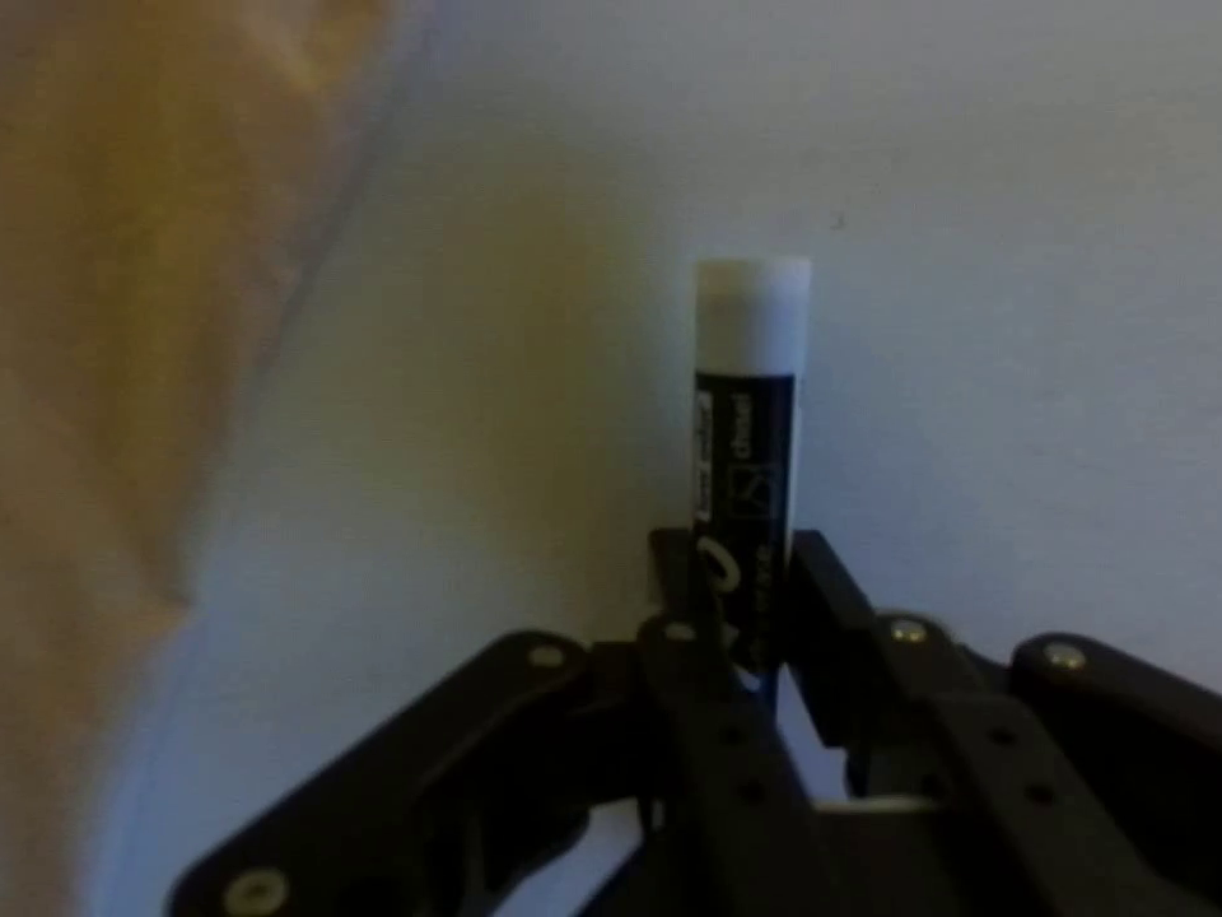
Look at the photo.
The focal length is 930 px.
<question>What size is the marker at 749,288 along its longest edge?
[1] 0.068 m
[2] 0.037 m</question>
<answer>[1] 0.068 m</answer>
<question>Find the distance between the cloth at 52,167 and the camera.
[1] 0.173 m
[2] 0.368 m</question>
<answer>[1] 0.173 m</answer>
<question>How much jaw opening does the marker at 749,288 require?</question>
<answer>0.016 m.</answer>
